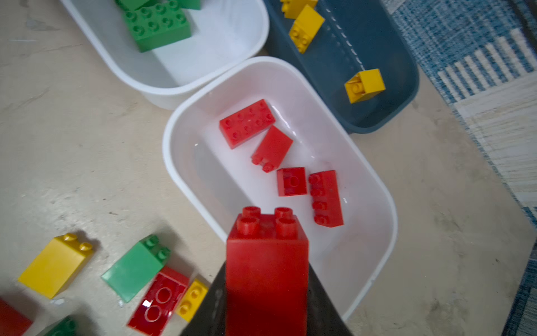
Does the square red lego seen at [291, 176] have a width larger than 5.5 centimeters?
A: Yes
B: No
B

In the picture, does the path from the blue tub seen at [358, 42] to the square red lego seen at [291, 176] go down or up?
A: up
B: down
B

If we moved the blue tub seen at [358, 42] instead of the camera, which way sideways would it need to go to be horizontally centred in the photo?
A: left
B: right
A

